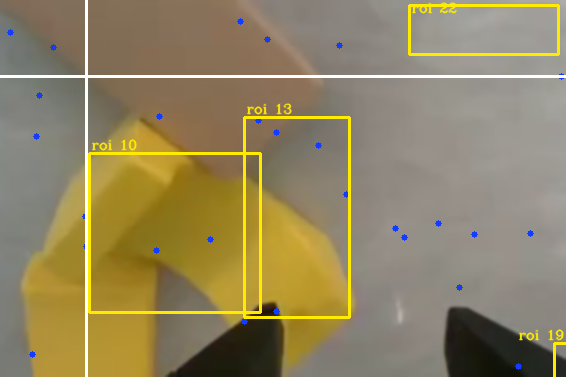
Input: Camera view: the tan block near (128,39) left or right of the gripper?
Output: left
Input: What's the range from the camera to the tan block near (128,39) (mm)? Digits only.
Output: 93
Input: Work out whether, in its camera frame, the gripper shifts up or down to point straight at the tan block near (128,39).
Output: up
